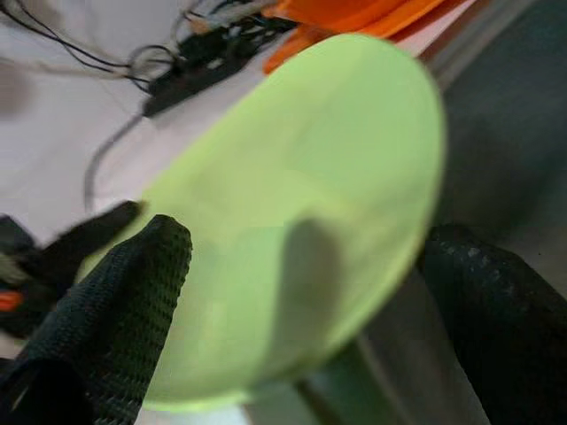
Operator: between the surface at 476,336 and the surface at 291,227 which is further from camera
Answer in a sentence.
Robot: The surface at 291,227 is the more distant one.
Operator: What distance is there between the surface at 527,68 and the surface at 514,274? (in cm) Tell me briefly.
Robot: About 20.1 centimeters apart.
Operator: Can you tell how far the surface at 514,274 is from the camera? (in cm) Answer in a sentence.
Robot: The surface at 514,274 sits about 6.7 centimeters away.
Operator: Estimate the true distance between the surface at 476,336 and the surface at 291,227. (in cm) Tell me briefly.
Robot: Roughly 8.2 centimeters in a straight line.
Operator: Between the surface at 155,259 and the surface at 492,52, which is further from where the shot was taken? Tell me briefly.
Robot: Probably the surface at 492,52.
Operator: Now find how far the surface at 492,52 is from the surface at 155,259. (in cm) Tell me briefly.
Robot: approx 21.5 centimeters
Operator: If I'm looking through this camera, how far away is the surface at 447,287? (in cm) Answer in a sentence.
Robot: It's roughly 8.1 centimeters from the lens.
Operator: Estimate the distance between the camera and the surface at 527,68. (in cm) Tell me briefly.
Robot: Around 21.0 centimeters.
